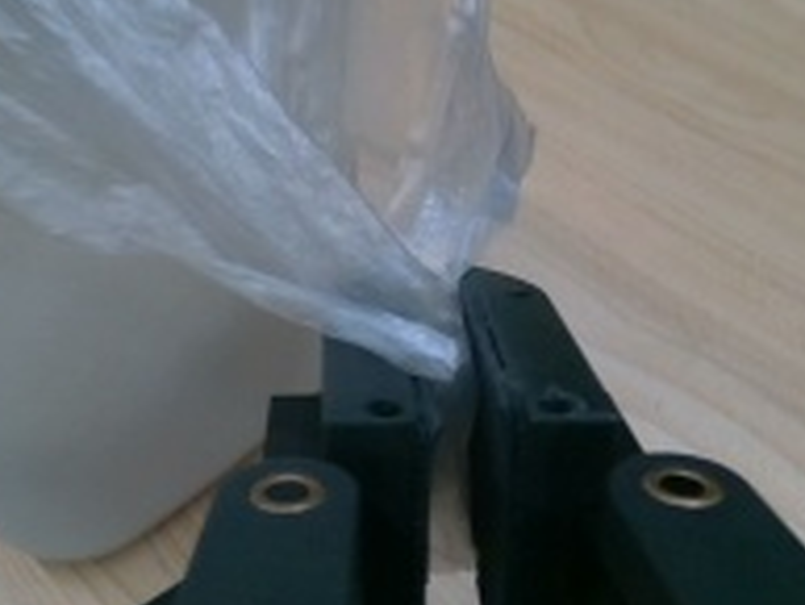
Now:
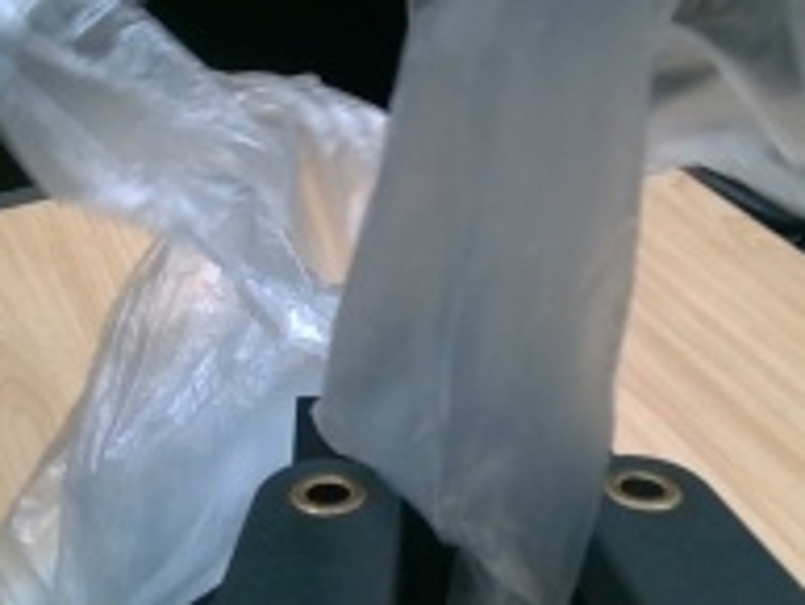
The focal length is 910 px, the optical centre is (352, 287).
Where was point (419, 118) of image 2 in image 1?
moved
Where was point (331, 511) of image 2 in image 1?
on the gripper
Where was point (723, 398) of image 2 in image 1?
out of view
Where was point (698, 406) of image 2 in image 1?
out of view
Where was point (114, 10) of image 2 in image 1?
out of view
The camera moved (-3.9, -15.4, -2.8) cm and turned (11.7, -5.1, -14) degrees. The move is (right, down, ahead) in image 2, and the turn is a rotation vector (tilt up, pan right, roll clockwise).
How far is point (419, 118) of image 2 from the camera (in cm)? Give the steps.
Same point in image 1: it moved, so can't triangulate
Estimated depth ≈ 7.1 cm
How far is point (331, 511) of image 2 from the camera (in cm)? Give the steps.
Same point in image 1: it moves with the camera, so can't triangulate
Estimated depth ≈ 7.3 cm
